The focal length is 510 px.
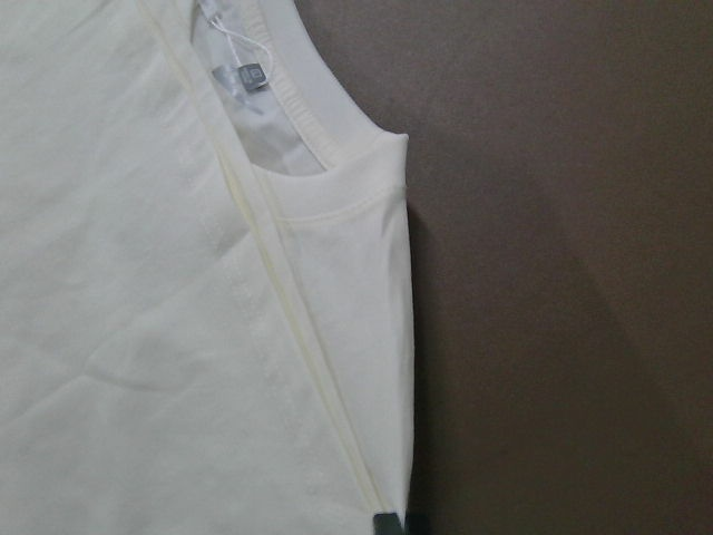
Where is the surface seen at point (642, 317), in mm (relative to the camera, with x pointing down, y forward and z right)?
(21, 212, 117)

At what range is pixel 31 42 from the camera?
0.922 ft

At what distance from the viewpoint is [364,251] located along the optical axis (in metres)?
0.218

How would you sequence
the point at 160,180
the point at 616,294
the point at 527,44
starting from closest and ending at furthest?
the point at 616,294 < the point at 527,44 < the point at 160,180

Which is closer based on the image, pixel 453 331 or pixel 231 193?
pixel 453 331

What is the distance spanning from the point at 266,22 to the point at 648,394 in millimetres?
242

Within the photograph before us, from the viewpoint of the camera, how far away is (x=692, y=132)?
0.219 metres

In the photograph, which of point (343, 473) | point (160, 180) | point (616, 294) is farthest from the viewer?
point (160, 180)

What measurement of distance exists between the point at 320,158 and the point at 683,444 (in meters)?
0.194

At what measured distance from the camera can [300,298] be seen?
224 millimetres

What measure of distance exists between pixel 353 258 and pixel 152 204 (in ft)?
0.361

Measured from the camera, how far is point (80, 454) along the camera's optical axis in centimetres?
24.3

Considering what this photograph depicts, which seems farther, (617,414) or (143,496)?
(143,496)

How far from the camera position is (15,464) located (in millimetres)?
248

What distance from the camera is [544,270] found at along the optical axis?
0.725ft

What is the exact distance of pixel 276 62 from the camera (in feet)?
0.829

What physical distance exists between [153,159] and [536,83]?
0.616 ft

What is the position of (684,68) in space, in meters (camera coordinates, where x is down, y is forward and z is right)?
(-0.086, 0.223, 0.142)

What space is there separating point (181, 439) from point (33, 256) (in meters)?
0.124

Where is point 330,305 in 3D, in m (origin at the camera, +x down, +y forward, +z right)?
(0.017, 0.218, -0.012)

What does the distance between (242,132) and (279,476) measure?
158 mm

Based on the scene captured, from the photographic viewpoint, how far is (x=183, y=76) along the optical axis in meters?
0.261

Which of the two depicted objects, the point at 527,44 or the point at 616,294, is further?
the point at 527,44
